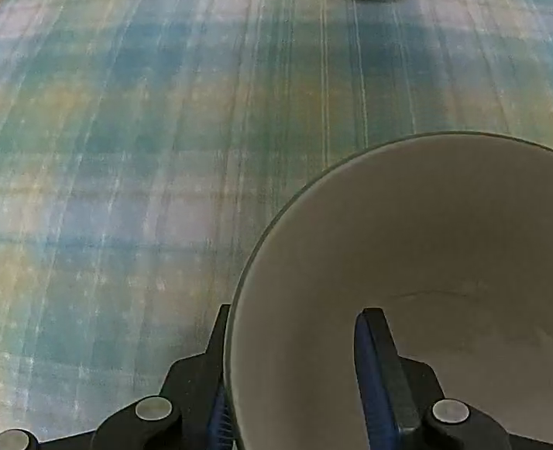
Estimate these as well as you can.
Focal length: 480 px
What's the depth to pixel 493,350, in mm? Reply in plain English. Relative to the camera, pixel 493,350 sits at a depth of 145 millimeters.
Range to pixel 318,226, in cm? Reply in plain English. Pixel 318,226 is at a depth of 11.6 centimeters.
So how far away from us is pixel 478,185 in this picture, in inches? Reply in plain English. In camera coordinates, pixel 478,185 has a depth of 5.0 inches.
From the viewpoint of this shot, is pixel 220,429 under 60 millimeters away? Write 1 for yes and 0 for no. 0
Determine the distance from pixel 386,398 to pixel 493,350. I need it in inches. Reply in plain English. distance from pixel 386,398 to pixel 493,350 is roughly 3.2 inches
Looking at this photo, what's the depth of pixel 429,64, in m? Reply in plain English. The range from the camera to pixel 429,64 is 0.307 meters.
